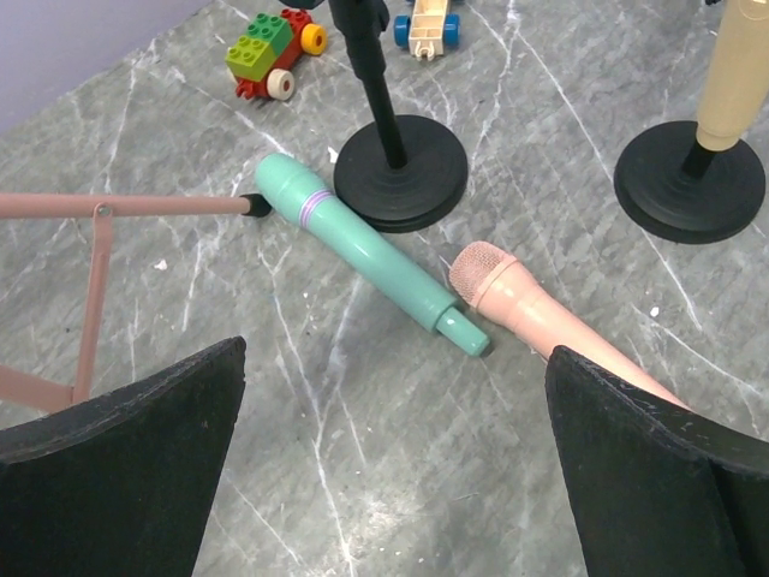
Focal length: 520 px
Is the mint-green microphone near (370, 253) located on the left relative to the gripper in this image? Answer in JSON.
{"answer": true}

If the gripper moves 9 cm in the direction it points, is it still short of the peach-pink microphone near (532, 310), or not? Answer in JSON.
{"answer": true}

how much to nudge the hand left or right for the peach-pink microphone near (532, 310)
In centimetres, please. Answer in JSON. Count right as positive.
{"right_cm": 8.3}

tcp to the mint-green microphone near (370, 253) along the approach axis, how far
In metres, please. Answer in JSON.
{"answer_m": 0.185}

